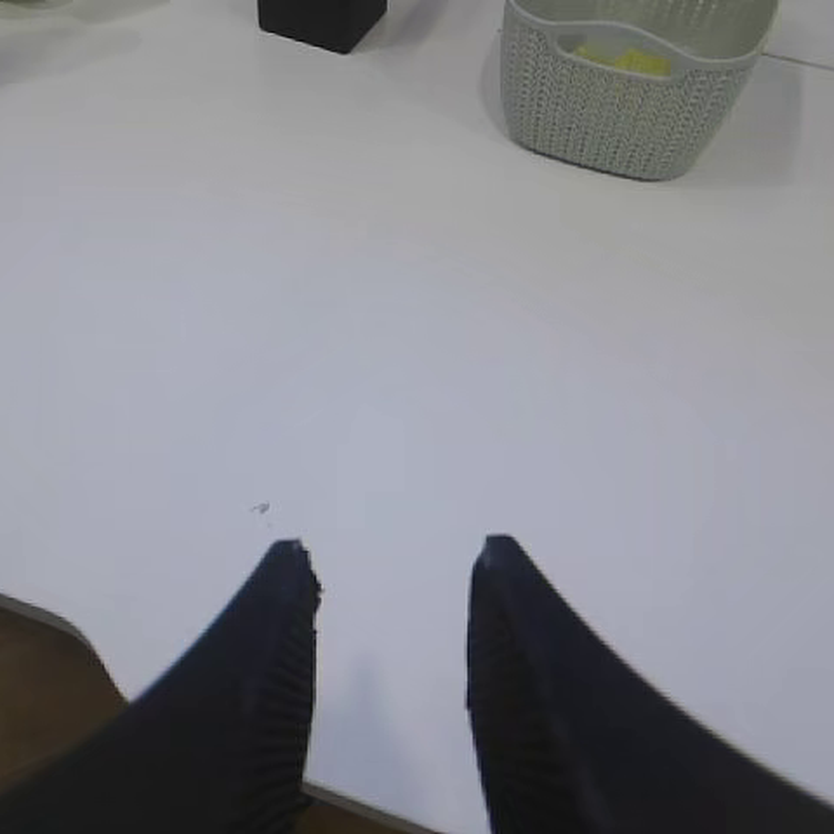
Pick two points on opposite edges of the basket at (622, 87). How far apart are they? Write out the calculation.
Real size ≈ 13.8 cm
Opposite edges: (503, 90), (739, 90)
Size in pixels = 739 − 503 = 236 px
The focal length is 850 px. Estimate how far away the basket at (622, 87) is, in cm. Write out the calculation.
Depth = focal length × real size / size in pixels = 850 × 13.8 / 236 = 49.7 cm
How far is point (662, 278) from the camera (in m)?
0.48
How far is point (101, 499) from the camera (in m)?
0.37
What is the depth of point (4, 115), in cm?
53.9
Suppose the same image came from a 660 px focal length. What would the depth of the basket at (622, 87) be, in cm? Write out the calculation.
Depth = focal length × real size / size in pixels = 660 × 13.8 / 236 = 38.6 cm
